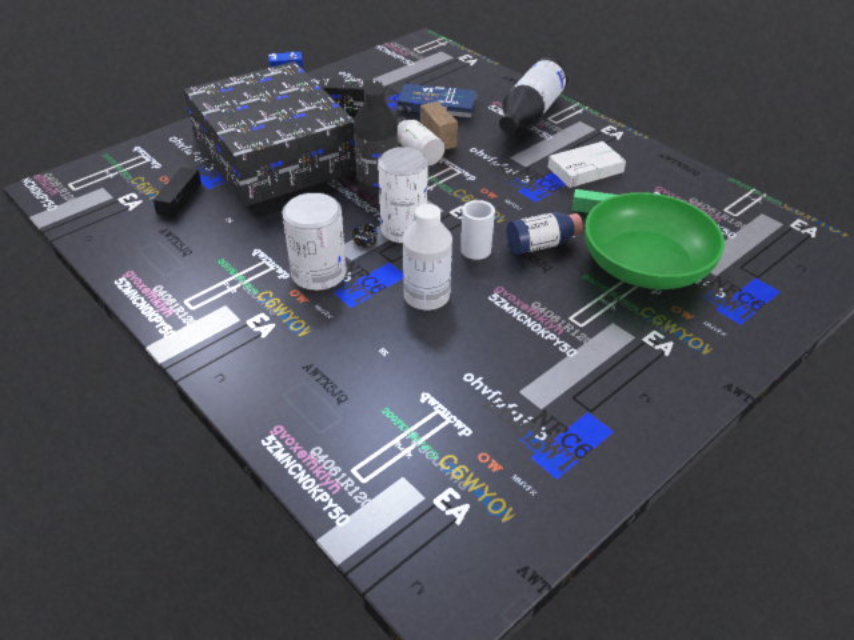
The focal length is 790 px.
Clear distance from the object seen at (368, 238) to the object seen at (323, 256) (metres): 0.041m
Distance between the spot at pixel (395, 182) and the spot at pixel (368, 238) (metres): 0.111m
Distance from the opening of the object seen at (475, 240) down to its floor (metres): 0.065m
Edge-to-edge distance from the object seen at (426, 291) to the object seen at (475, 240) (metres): 0.064m
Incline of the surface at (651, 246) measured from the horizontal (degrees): 0°
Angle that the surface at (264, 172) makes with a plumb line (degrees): 0°
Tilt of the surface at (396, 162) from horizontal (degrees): 0°
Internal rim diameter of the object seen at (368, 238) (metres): 0.034m
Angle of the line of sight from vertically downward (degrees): 46°
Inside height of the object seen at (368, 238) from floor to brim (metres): 0.011m
